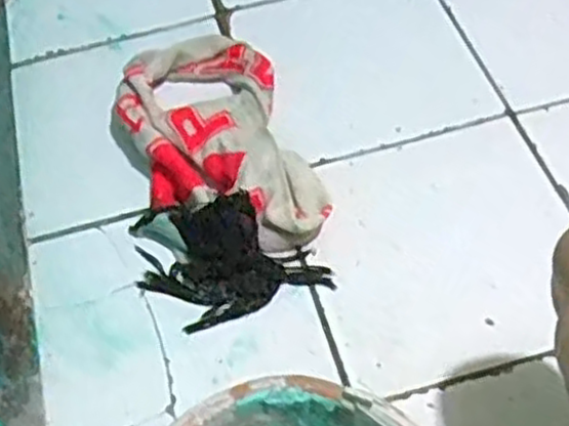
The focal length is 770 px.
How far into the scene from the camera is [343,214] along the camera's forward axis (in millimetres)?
868

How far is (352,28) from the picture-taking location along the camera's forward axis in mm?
1076

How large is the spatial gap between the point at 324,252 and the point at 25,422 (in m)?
0.358

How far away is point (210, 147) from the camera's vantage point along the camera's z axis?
90.9cm

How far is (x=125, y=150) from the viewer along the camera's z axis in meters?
0.961

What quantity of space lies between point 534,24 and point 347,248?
43.4 cm

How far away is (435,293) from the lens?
32.24 inches

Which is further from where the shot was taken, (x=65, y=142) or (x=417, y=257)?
(x=65, y=142)

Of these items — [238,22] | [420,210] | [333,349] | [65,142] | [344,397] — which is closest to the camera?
[344,397]

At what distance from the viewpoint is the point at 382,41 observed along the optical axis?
105.1 cm

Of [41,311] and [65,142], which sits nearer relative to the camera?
[41,311]

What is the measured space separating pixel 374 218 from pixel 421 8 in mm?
373

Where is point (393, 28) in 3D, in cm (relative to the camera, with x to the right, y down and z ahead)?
(14.9, -25.4, 106.7)

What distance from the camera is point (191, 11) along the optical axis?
1106mm

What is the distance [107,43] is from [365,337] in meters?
0.575

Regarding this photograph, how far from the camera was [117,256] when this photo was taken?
873mm

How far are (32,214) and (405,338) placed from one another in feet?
1.511

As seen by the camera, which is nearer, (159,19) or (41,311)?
(41,311)

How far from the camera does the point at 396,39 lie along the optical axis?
1.051m

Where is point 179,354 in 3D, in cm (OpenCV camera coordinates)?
(-10.9, 14.7, 79.7)

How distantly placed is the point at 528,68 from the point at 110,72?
54.4 centimetres

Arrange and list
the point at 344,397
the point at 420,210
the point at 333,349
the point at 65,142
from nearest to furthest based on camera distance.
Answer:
the point at 344,397
the point at 333,349
the point at 420,210
the point at 65,142

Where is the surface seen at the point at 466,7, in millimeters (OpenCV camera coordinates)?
(249, -281, 1066)
